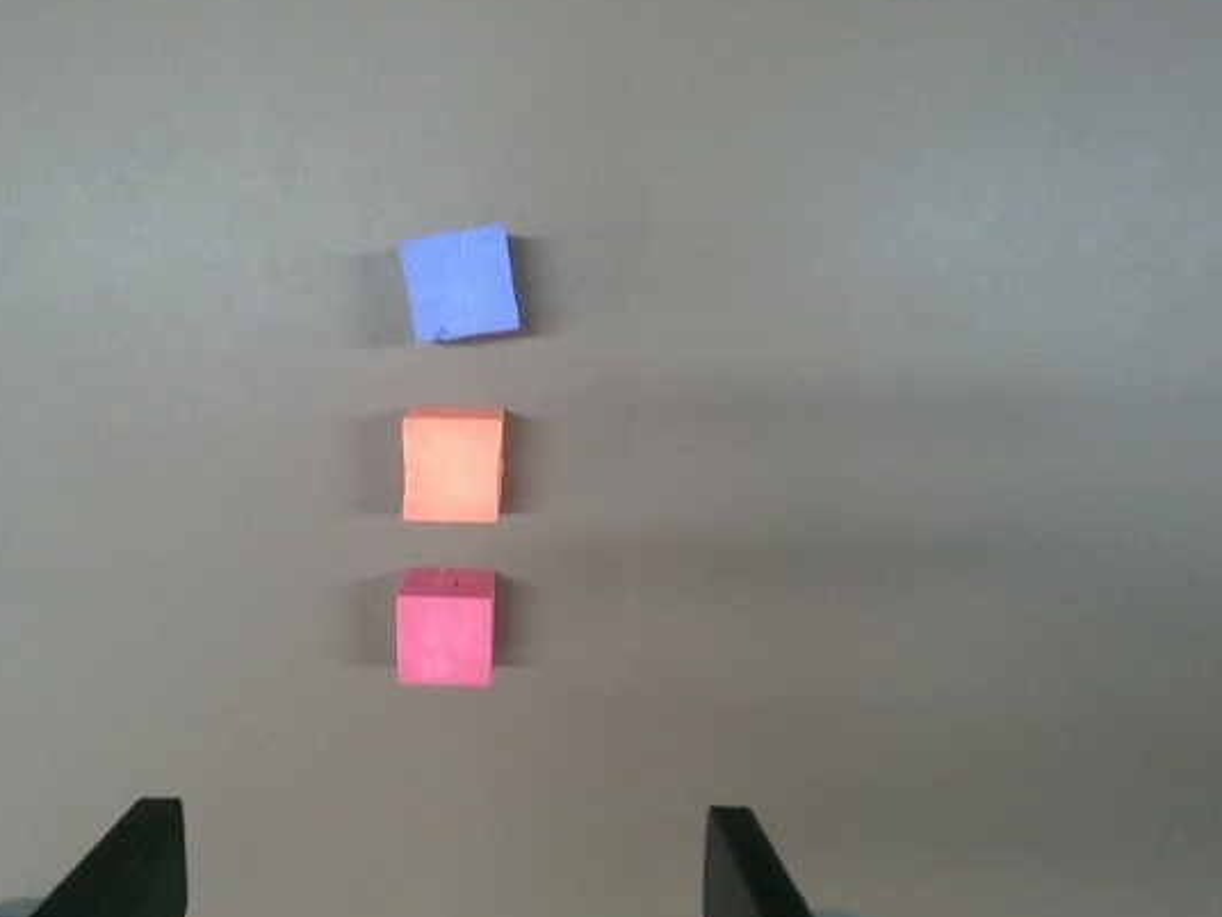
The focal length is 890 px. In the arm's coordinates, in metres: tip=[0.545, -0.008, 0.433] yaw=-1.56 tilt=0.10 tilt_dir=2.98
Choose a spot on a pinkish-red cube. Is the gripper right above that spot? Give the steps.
Pinkish-red cube: at (445, 605)
Going straight down, the gripper lands at: (495, 506)
Error right in the image ≈ -0.033 m
Error up in the image ≈ -0.063 m
Image right, in the arm's axes = (cos(yaw), sin(yaw)) = (cos(-1.56), sin(-1.56)) = (0.011, -1.000)
Image up, in the arm's axes = (-sin(yaw), cos(yaw)) = (1.000, 0.011)
Move = error right · image right + error up · image up = -0.033 · (0.011, -1.000) + (-0.063) · (1.000, 0.011) = (-0.063, 0.032) m
Goal = tip + move = (0.545, -0.008) + (-0.063, 0.032) = (0.482, 0.024) m
Distance to move = √((-0.063)² + 0.032²) = 0.071 m
Lined up (within 0.02 m)? 0.071 ≥ 0.02, so no
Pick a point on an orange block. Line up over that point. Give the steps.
Orange block: at (452, 443)
Going straight down, the gripper lands at: (495, 506)
Error right in the image ≈ -0.025 m
Error up in the image ≈ 0.039 m
Image right, in the arm's axes = (cos(yaw), sin(yaw)) = (cos(-1.56), sin(-1.56)) = (0.011, -1.000)
Image up, in the arm's axes = (-sin(yaw), cos(yaw)) = (1.000, 0.011)
Move = error right · image right + error up · image up = -0.025 · (0.011, -1.000) + 0.039 · (1.000, 0.011) = (0.039, 0.025) m
Goal = tip + move = (0.545, -0.008) + (0.039, 0.025) = (0.584, 0.017) m
Distance to move = √(0.039² + 0.025²) = 0.046 m
Lined up to begin with (within 0.02 m)? 0.046 ≥ 0.02, so no
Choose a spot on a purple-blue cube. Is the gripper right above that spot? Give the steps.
Purple-blue cube: at (457, 272)
Going straight down, the gripper lands at: (495, 506)
Error right in the image ≈ -0.019 m
Error up in the image ≈ 0.138 m
Image right, in the arm's axes = (cos(yaw), sin(yaw)) = (cos(-1.56), sin(-1.56)) = (0.011, -1.000)
Image up, in the arm's axes = (-sin(yaw), cos(yaw)) = (1.000, 0.011)
Move = error right · image right + error up · image up = -0.019 · (0.011, -1.000) + 0.138 · (1.000, 0.011) = (0.138, 0.021) m
Goal = tip + move = (0.545, -0.008) + (0.138, 0.021) = (0.683, 0.013) m
Distance to move = √(0.138² + 0.021²) = 0.140 m
Lined up (within 0.02 m)? 0.140 ≥ 0.02, so no
